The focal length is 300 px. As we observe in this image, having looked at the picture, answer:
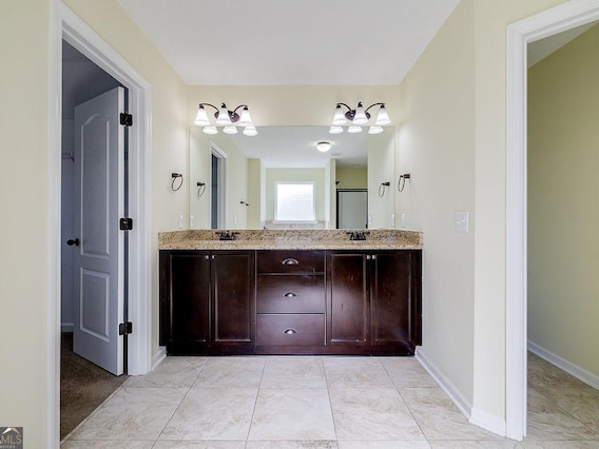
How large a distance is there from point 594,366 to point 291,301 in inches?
84.0

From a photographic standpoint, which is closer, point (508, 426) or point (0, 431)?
point (0, 431)

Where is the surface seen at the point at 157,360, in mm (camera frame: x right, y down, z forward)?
(-1122, 1078, 2372)

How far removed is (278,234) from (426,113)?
167 cm

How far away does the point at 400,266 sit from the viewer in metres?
2.48

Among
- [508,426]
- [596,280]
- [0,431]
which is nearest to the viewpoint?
[0,431]

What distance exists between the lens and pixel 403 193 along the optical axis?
2.86m

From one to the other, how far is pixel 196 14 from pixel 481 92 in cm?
180

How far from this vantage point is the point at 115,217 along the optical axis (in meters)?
2.16

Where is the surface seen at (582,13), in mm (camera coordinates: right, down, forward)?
(1291, -965, 1407)

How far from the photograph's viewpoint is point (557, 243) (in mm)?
2404

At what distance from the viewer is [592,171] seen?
7.03 ft

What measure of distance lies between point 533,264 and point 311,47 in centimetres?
256

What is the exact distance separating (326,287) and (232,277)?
2.53ft

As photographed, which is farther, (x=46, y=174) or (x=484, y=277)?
(x=484, y=277)

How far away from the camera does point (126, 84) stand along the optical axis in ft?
6.90

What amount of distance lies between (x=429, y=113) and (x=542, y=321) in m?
1.95

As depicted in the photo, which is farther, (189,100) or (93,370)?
(189,100)

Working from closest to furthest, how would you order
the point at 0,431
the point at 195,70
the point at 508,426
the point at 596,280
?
the point at 0,431, the point at 508,426, the point at 596,280, the point at 195,70

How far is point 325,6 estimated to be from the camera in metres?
1.89

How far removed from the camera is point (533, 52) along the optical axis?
8.07ft

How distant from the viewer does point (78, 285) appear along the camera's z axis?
2426mm

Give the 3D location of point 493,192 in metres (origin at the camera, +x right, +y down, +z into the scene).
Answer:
(1.02, -0.17, 1.62)
